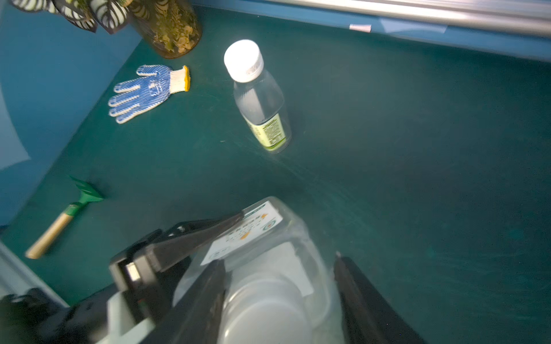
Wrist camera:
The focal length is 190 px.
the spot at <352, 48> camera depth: 43.0 cm
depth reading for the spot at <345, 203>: 32.8 cm
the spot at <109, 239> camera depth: 38.4 cm
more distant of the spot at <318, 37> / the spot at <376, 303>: the spot at <318, 37>
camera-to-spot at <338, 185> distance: 34.0 cm
